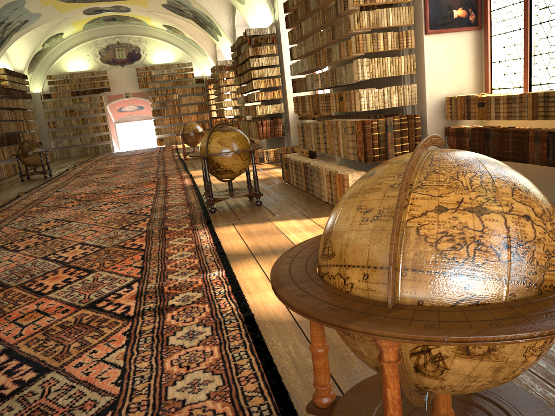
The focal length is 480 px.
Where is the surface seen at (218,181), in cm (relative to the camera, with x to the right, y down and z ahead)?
(-144, -89, 1174)

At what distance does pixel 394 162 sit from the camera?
172 centimetres

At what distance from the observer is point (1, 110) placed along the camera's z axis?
21.4 metres

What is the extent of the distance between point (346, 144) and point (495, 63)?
2.32m

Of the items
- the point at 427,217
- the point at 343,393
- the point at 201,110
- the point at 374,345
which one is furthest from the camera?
the point at 201,110

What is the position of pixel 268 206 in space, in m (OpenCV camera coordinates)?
(-0.16, -0.19, 8.06)

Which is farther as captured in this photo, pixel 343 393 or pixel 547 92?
pixel 547 92

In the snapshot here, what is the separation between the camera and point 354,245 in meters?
1.59

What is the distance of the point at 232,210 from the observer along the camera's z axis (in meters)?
8.10

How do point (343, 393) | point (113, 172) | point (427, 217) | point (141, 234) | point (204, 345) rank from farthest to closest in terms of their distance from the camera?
point (113, 172) → point (141, 234) → point (204, 345) → point (343, 393) → point (427, 217)

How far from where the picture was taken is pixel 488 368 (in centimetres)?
149

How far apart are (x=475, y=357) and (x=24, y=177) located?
20318 millimetres

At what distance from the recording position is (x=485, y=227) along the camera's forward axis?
4.68 ft

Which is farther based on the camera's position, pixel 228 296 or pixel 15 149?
pixel 15 149

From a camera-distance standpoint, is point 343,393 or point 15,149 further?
point 15,149

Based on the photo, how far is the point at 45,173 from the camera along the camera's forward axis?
57.1 ft

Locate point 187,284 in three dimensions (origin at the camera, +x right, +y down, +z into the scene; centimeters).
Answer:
(-87, 65, 466)

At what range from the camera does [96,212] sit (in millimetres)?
9147

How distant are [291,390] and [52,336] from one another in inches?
84.8

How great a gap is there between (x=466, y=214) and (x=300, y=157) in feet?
27.1

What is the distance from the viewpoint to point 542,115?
16.6ft

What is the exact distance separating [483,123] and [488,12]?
4.93ft

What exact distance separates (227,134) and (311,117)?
563cm
